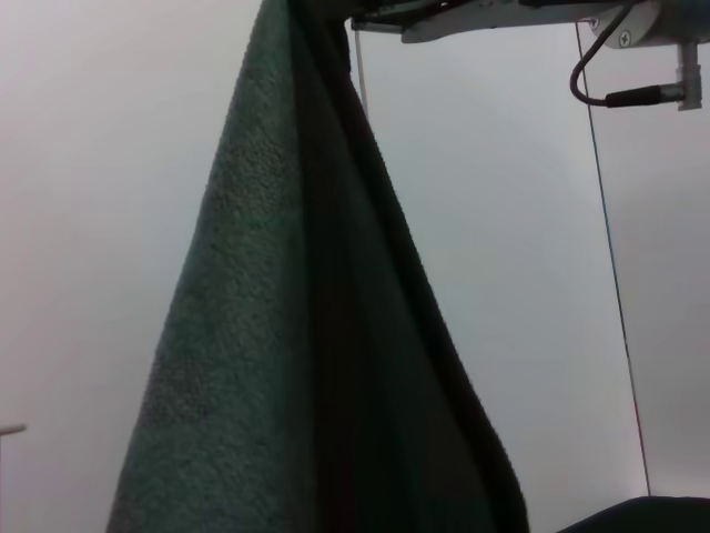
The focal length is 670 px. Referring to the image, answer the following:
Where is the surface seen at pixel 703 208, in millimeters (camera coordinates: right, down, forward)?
(397, -69, 760)

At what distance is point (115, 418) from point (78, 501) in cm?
5.6

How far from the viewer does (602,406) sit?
0.78 m

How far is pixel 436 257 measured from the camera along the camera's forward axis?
2.121ft

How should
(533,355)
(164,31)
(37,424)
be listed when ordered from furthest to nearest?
(533,355)
(164,31)
(37,424)

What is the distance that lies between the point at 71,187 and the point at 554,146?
0.53m

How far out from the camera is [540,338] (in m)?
0.72

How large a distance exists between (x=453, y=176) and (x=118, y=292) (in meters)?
0.35

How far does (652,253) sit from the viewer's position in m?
0.80

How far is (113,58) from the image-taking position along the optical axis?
50.0 centimetres

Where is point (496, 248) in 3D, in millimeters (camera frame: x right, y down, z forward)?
(154, -22, 699)

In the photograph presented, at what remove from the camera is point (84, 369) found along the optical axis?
45.6 centimetres

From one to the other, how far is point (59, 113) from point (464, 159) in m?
0.38

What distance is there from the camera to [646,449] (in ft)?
2.65

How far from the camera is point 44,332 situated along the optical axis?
1.467 ft

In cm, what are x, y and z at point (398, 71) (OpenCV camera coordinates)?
(4.9, -18.9, 64.7)

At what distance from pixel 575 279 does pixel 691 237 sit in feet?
0.45

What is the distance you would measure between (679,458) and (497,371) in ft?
0.91

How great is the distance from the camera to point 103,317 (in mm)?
468

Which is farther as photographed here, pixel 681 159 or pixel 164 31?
pixel 681 159

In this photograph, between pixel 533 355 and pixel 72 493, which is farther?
pixel 533 355

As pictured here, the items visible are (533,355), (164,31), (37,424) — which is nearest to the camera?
(37,424)

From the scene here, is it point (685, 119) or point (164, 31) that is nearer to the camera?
point (164, 31)
